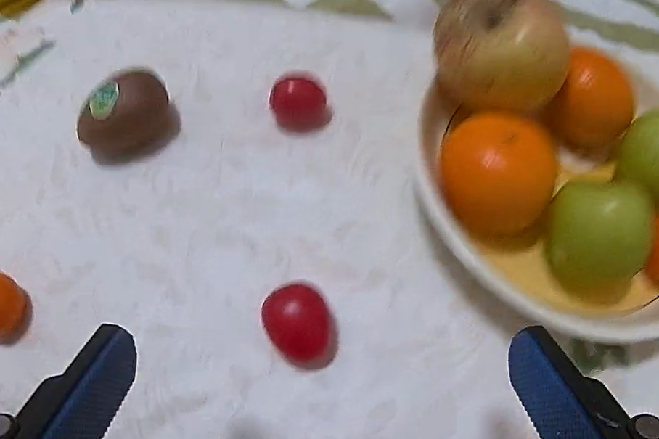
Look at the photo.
Is the width of the red tomato located at (x=295, y=313) greater than 1.3 cm? True or false?
true

To put the large green apple located at (x=598, y=222) where the green sticker located at (x=101, y=101) is, should it go right or left in the photo?
left

Horizontally in the image, is the green sticker located at (x=101, y=101) on the left or the right of the red tomato located at (x=295, y=313)?
left

